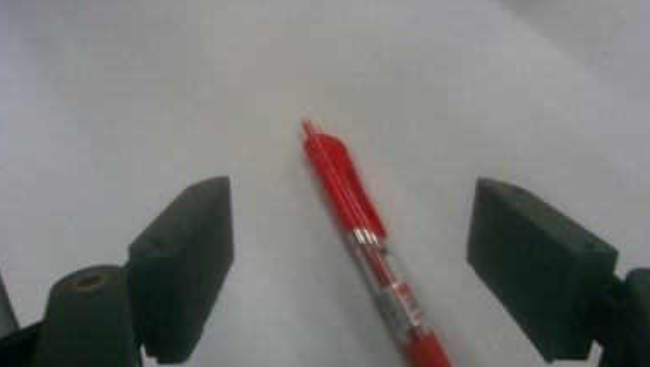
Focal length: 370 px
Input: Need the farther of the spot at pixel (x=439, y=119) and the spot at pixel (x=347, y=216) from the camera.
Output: the spot at pixel (x=439, y=119)
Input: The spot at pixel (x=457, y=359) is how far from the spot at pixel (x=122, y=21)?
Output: 8.7 inches
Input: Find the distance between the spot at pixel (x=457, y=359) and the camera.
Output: 5.2 inches
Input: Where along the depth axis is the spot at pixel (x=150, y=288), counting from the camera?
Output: 2.6 inches
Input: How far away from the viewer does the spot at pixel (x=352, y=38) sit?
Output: 7.3 inches
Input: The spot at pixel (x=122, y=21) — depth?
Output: 7.5 inches
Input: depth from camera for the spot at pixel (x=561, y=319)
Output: 2.8 inches
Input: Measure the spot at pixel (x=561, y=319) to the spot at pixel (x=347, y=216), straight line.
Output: 3.2 inches
